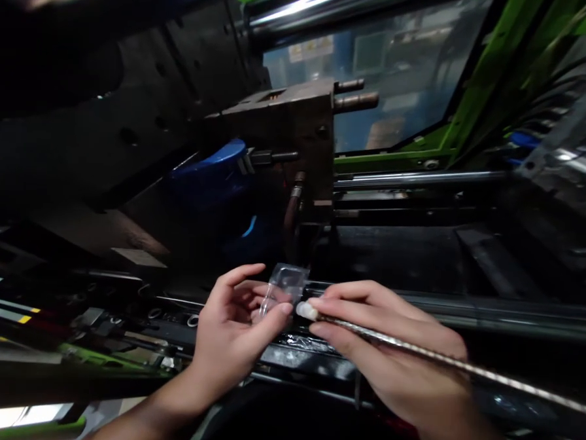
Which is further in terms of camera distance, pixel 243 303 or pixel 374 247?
pixel 374 247

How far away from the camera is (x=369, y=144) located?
2.711 metres

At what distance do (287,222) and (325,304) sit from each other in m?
0.186

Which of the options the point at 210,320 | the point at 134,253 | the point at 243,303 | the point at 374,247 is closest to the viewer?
the point at 210,320

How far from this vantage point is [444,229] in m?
1.037

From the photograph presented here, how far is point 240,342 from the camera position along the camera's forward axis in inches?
7.13

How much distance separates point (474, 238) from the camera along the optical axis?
943 mm

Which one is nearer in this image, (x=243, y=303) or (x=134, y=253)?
(x=243, y=303)

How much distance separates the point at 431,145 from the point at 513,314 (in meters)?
0.908

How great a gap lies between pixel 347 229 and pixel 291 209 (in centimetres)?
81.5

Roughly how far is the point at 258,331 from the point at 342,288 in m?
0.094

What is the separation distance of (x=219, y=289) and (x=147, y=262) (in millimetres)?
183

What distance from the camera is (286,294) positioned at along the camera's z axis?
0.770 feet

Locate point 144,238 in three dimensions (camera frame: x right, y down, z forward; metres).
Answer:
(-0.180, 0.030, 0.225)

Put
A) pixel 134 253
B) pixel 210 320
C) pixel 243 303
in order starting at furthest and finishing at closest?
pixel 134 253, pixel 243 303, pixel 210 320

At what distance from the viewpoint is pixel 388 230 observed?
1.062 meters

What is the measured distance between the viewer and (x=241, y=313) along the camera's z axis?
8.65 inches

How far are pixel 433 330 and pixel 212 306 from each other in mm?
173

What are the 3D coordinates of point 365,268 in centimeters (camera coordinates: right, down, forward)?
(32.4, 29.7, 101.5)

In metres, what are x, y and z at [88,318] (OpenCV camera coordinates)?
(-0.580, 0.373, 0.502)

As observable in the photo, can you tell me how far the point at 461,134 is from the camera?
96.5 centimetres

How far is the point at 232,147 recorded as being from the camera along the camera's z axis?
29.4 cm
